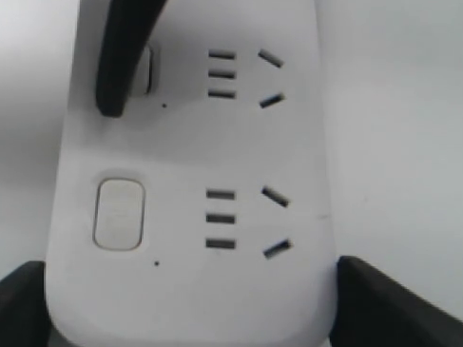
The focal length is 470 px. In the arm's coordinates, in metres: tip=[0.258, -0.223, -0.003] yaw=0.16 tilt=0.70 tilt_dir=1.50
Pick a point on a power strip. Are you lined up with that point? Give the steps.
Power strip: at (191, 243)
Spot straight below the gripper: (193, 311)
Offset right in the picture ≈ -0.004 m
Offset up in the picture ≈ 0.015 m
Picture right, in the arm's axes = (cos(yaw), sin(yaw)) = (cos(0.16), sin(0.16)) = (0.987, 0.159)
Picture up, in the arm's axes = (-sin(yaw), cos(yaw)) = (-0.159, 0.987)
Move = offset right × picture right + offset up × picture up = -0.004 × (0.987, 0.159) + 0.015 × (-0.159, 0.987) = (-0.006, 0.014) m
Goal = tip + move = (0.258, -0.223) + (-0.006, 0.014) = (0.252, -0.209) m
Distance to move = √((-0.006)² + 0.014²) = 0.015 m
Lined up (within 0.02 m)? 0.015 < 0.02, so yes
